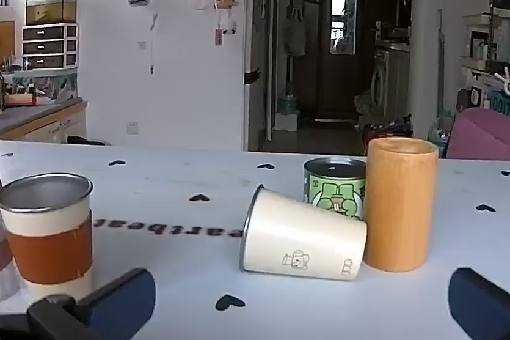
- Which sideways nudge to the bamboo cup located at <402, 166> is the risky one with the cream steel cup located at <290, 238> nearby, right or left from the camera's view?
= left
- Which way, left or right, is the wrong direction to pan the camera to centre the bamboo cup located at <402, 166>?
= left
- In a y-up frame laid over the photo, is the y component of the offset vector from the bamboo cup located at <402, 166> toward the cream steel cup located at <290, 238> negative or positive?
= negative
